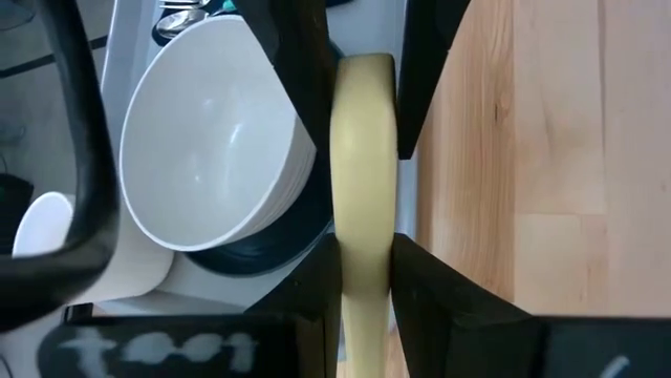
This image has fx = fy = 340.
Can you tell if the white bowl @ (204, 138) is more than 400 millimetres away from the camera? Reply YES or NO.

NO.

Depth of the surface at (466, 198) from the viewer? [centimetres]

Roughly 21.0 centimetres.

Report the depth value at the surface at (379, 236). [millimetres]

Roughly 100 millimetres.

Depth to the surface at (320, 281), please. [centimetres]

Roughly 7.4 centimetres.

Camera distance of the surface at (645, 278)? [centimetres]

Roughly 16.8 centimetres.

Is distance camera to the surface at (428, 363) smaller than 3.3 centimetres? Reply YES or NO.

NO.

